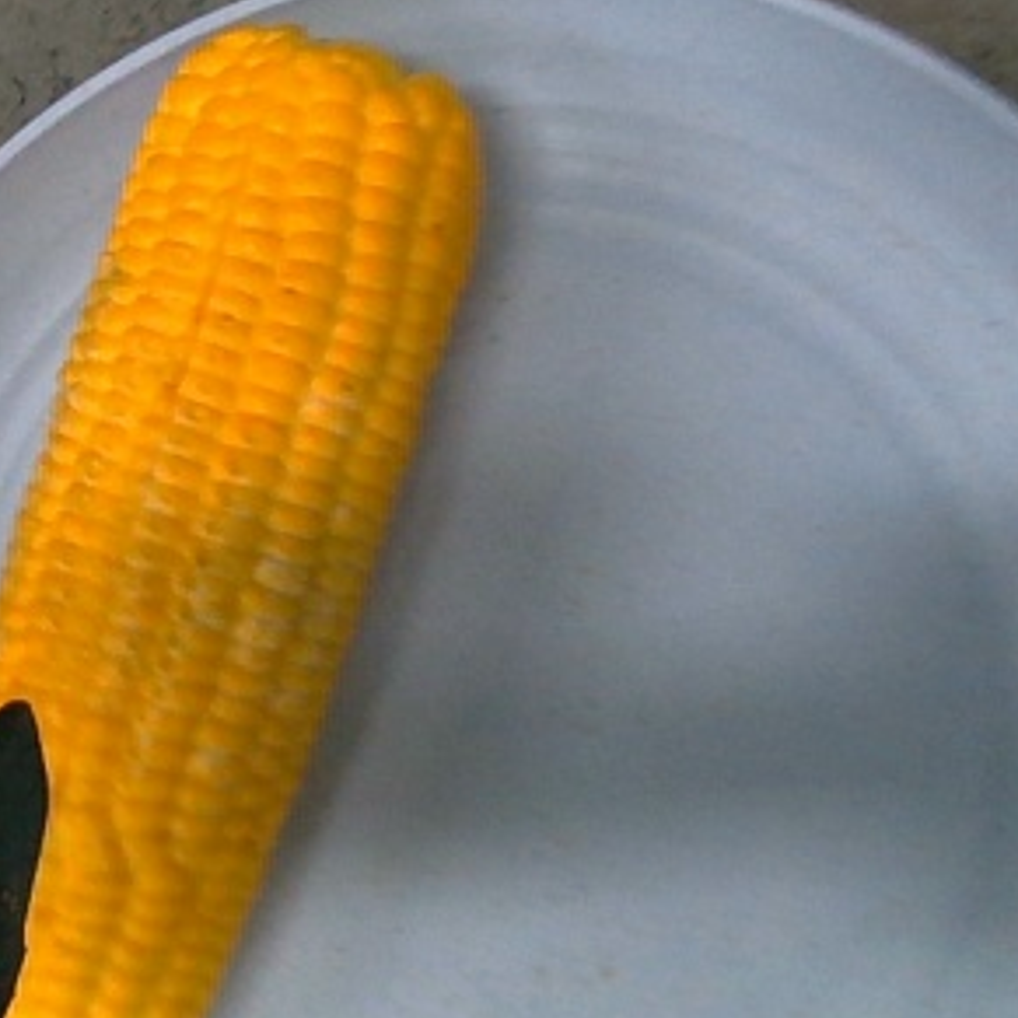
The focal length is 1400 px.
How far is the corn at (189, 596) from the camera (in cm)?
18.2
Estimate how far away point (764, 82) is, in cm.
19.6
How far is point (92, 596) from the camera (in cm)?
17.2
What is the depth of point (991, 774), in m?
0.189
